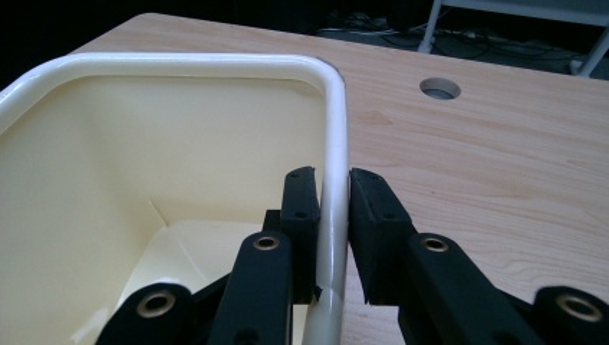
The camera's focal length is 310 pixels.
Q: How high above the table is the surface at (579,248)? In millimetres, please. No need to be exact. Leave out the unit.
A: 0
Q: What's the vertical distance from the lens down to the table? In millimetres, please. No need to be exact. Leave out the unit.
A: 226
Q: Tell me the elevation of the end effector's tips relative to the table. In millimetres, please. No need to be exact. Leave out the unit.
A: 138
